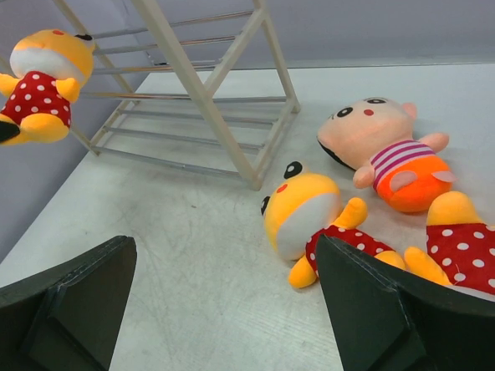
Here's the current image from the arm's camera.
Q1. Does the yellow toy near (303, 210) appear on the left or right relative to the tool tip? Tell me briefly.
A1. My answer: right.

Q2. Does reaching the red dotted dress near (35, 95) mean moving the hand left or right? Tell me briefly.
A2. Left, I think.

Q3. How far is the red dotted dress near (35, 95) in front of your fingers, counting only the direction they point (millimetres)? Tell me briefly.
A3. 300 mm from the fingertips.

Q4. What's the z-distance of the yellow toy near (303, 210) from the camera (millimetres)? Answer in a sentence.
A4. The camera is 376 mm from the yellow toy near (303, 210).

